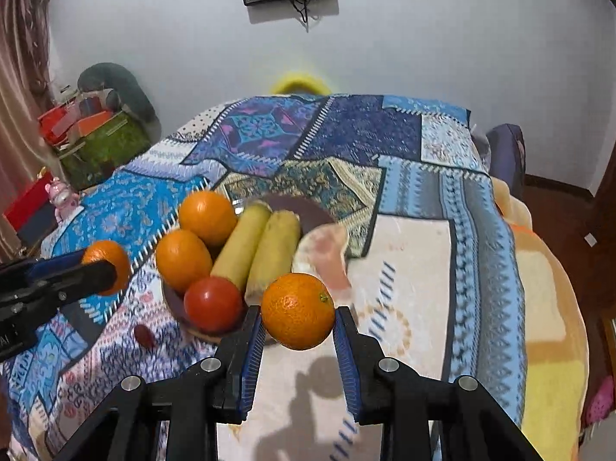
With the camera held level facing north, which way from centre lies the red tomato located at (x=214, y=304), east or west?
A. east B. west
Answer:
B
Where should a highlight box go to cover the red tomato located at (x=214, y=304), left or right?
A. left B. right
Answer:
A
